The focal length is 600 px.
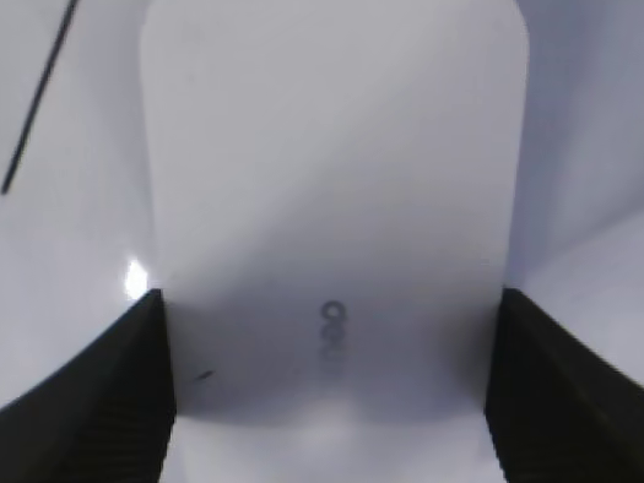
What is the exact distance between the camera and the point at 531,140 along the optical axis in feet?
0.422

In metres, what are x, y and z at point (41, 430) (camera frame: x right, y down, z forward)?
(-0.033, 0.022, 0.075)

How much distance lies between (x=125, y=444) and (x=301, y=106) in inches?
2.24

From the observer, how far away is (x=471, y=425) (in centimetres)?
12.1

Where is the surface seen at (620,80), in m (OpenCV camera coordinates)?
(0.061, -0.033, 0.121)

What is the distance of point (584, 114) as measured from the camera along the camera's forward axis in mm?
125

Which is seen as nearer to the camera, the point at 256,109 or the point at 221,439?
the point at 256,109

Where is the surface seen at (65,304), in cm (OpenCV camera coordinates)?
(-6.6, 1.6, 15.9)

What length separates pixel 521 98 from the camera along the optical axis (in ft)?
0.313

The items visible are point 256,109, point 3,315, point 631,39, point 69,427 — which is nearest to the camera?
point 69,427

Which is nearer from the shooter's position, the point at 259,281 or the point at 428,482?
the point at 259,281

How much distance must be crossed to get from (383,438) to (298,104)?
0.068 meters

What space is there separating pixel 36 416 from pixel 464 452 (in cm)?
8.2

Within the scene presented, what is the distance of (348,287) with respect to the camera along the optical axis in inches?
4.23

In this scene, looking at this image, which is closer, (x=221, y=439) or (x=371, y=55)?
(x=371, y=55)

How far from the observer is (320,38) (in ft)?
0.300

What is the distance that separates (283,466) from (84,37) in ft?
0.321

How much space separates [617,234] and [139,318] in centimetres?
10.5

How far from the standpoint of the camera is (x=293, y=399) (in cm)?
11.8

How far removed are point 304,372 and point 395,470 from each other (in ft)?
0.099

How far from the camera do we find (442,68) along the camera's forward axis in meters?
0.093

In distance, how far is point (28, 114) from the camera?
0.445 feet

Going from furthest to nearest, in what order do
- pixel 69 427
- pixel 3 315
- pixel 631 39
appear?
pixel 3 315 > pixel 631 39 > pixel 69 427
